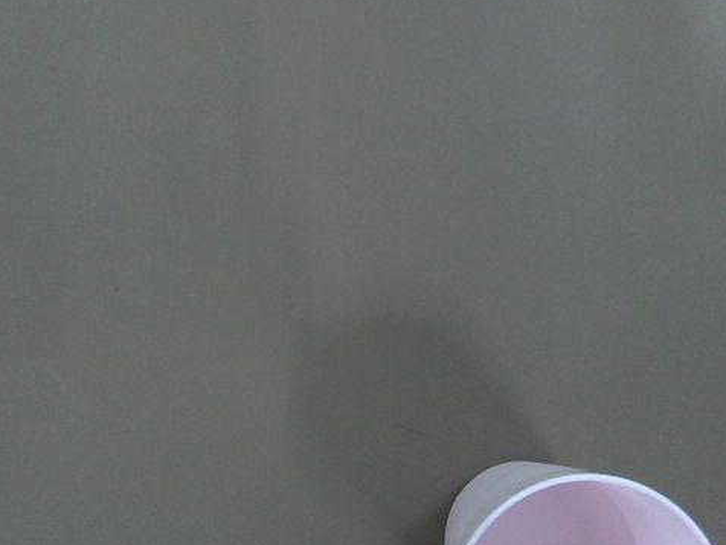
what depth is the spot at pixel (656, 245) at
Roughly 28.2 cm from the viewpoint.

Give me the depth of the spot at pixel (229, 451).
27.1 cm, roughly.

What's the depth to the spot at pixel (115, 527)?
It's roughly 26.7 cm from the lens.

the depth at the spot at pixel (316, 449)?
The spot at pixel (316, 449) sits about 27.1 cm away.

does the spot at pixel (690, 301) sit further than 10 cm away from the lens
yep

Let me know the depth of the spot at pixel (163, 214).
About 28.1 cm from the camera.

